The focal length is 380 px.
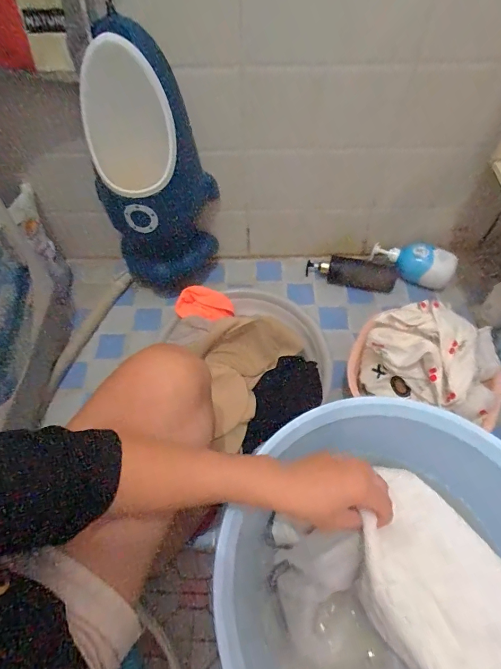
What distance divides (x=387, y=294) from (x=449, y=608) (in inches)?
28.80

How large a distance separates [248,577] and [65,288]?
73.1 centimetres

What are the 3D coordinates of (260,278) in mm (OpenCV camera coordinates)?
(28, -151, 1029)

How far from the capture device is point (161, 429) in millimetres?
407

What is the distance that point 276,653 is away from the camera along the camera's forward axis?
476mm

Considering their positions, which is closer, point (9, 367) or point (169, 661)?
point (169, 661)

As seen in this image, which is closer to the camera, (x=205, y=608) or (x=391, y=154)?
(x=205, y=608)

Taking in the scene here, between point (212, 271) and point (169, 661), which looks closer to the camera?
point (169, 661)

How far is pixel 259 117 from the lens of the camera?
766mm

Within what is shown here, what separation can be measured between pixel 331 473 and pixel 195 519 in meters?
0.43

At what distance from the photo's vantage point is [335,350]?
0.91 metres

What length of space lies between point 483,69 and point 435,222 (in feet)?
1.11

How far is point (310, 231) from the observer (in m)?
1.01

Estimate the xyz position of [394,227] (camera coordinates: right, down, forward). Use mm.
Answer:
(371, -275, 990)

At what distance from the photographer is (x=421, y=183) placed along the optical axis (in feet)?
2.96

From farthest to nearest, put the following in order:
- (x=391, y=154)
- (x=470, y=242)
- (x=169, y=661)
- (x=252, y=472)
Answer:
(x=470, y=242)
(x=391, y=154)
(x=169, y=661)
(x=252, y=472)

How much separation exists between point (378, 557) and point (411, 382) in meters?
0.38

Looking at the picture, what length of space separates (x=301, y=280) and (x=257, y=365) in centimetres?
34.9

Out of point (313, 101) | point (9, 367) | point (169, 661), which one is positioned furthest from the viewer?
point (313, 101)

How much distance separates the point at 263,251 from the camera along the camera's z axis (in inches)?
41.14

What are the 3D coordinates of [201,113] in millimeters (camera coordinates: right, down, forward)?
(-94, -429, 743)

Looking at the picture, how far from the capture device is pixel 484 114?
77.7cm

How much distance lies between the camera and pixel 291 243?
1036 millimetres
